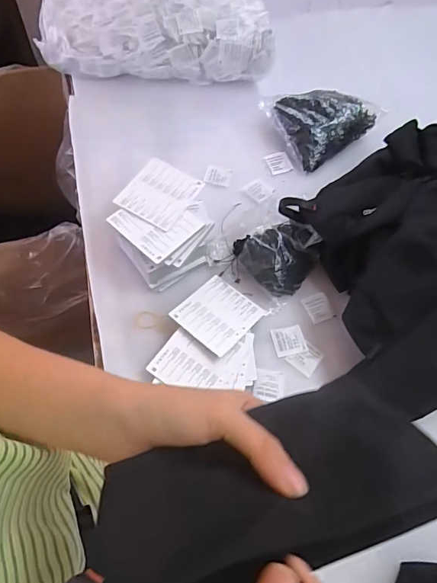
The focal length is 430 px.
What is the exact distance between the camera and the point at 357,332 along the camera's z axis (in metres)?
0.523

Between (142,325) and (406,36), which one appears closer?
(142,325)

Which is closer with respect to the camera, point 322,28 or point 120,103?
point 120,103

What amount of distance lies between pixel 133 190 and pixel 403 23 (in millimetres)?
754

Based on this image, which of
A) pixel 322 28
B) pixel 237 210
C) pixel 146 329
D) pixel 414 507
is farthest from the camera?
pixel 322 28

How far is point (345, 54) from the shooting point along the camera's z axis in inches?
38.10

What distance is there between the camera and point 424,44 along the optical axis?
0.940 meters

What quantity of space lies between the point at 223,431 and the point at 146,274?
1.223 ft

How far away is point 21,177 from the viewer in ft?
4.151

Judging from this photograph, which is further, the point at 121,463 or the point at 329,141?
the point at 329,141

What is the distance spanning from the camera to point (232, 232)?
0.630 m

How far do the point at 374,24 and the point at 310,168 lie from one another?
47.0 centimetres

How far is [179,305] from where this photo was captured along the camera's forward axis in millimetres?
565

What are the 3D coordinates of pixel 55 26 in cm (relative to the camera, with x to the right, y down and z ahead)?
(-29.2, -47.5, 75.9)

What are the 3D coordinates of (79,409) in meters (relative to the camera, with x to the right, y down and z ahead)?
(-0.084, 0.072, 0.258)

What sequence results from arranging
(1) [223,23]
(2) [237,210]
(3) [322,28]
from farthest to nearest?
(3) [322,28] → (1) [223,23] → (2) [237,210]

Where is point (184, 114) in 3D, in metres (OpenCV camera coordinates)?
(-0.060, -0.313, 0.755)

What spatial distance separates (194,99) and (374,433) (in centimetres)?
71.0

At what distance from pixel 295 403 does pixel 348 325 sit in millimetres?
298

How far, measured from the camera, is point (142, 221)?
57.5 cm

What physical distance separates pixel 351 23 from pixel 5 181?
1014 mm

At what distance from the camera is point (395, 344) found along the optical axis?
1.654ft

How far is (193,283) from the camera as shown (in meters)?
0.603
